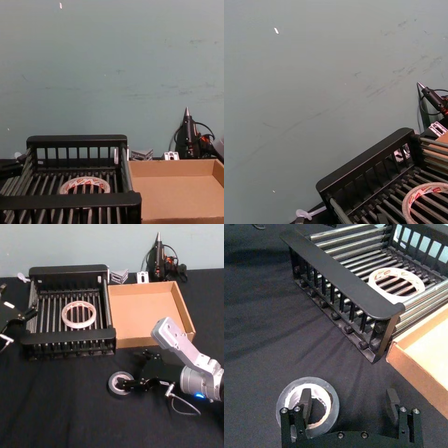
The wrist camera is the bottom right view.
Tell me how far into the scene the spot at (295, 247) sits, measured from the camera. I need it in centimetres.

24.9 cm

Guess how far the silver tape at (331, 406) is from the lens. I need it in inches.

6.6 in

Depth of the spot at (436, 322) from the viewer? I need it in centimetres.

26.4 cm

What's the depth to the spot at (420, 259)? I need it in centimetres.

40.1 cm

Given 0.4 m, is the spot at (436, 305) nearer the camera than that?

Yes

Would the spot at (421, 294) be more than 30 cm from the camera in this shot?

No

